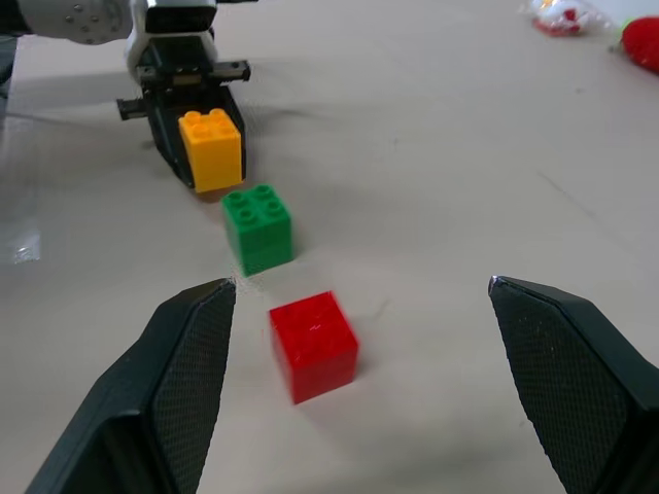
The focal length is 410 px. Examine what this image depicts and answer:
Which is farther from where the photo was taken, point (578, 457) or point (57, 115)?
point (57, 115)

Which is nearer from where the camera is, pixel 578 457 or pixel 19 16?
pixel 578 457

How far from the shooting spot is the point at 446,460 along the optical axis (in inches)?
6.08

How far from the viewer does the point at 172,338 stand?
0.067m

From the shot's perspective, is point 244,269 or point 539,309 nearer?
point 539,309

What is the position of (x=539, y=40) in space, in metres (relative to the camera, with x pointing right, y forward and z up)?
(0.282, 0.533, 0.270)

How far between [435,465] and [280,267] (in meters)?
0.126

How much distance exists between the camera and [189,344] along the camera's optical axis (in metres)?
0.070

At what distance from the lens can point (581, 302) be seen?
0.077m

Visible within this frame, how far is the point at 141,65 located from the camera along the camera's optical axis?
10.79 inches

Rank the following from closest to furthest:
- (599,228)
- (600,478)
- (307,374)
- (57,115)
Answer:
1. (600,478)
2. (307,374)
3. (599,228)
4. (57,115)

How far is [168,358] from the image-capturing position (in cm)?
6.3

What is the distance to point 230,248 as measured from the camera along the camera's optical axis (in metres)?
0.240

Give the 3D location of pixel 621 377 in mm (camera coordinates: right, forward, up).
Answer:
(44, 60, -20)

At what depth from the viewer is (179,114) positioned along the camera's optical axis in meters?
0.276

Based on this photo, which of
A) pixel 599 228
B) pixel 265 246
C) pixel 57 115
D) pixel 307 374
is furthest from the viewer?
pixel 57 115

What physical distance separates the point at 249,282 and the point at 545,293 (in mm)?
167

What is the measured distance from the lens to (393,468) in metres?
0.158

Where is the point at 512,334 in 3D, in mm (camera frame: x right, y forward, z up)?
(43, 93, -20)

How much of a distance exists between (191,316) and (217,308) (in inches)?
0.45

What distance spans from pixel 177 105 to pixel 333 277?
16.4 cm

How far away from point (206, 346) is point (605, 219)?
0.302 m

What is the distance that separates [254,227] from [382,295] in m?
0.077
